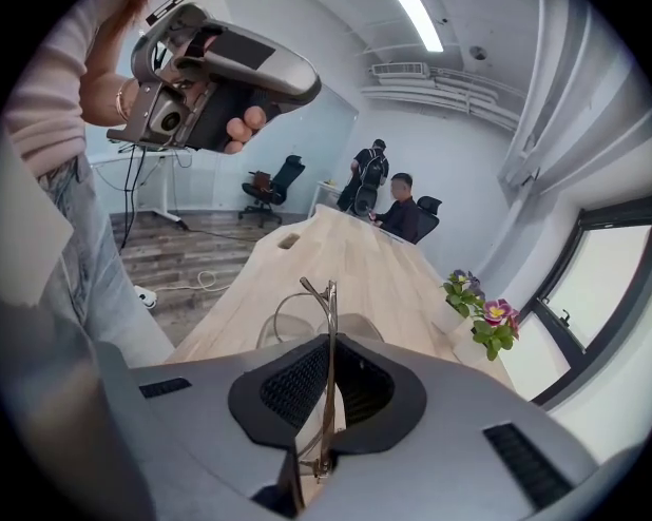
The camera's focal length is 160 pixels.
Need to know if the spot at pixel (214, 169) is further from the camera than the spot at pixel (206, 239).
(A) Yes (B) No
(A) Yes
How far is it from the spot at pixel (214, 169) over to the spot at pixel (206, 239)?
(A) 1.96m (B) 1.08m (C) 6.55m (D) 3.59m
(B) 1.08m
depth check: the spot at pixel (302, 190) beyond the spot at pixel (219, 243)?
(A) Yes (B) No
(A) Yes
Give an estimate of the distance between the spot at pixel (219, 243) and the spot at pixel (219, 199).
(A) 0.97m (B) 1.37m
(A) 0.97m
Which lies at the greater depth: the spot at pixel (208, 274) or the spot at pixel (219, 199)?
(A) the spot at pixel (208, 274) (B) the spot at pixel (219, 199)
(B) the spot at pixel (219, 199)
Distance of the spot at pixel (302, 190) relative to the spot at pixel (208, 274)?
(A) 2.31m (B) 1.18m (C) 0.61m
(A) 2.31m
